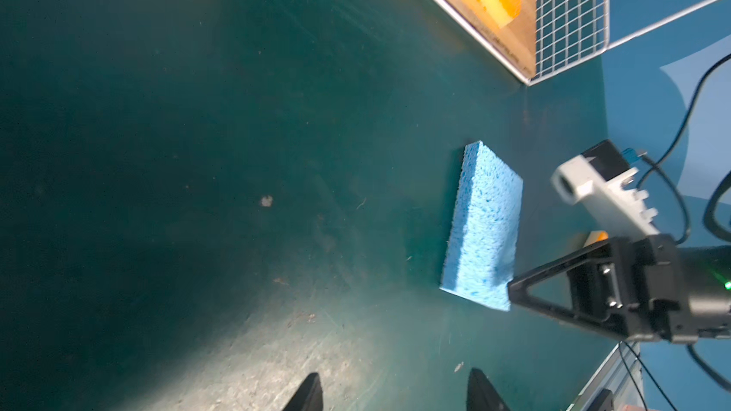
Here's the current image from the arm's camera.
real length of the blue sponge located at <479, 262> (cm): 11.7
